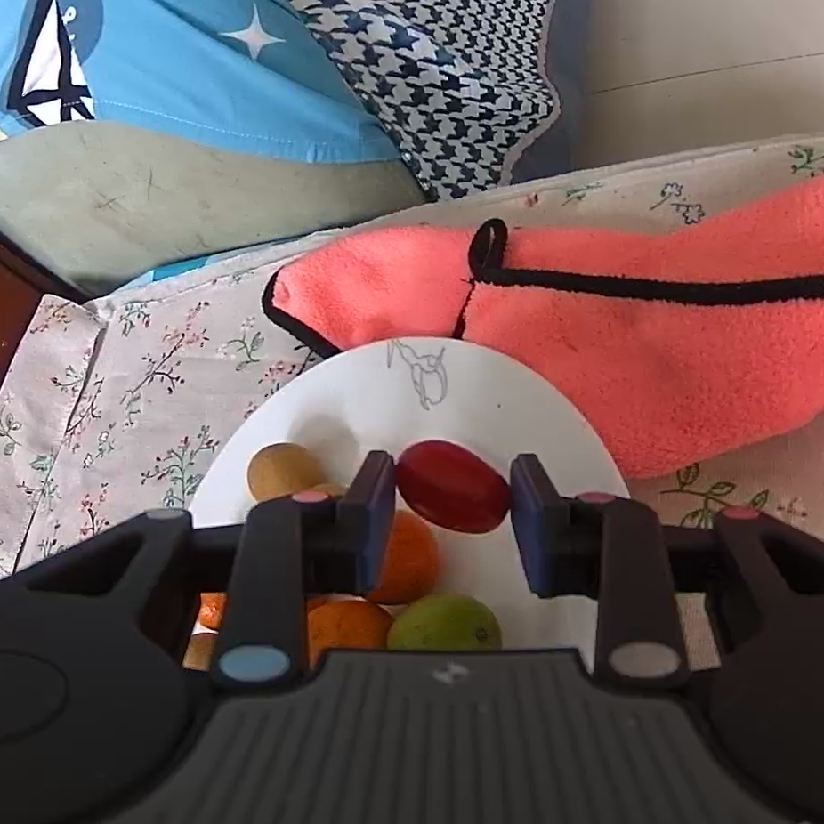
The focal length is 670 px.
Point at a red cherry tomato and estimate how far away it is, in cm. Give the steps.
Position in the image: (449, 487)
Endpoints: (434, 523), (469, 452)
Span in the image = √((469 − 434)² + (523 − 452)²) = 79 px
Physical span ≈ 1.7 cm
Depth = focal length × physical span / span in the image = 670 × 1.7 / 79 = 14.4 cm
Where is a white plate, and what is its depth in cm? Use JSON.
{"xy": [385, 395], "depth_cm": 24.4}
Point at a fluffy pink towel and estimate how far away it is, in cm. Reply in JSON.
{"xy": [706, 338], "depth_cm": 16.3}
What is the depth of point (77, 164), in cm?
34.9
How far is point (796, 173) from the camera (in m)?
0.220
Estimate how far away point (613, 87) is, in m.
0.772
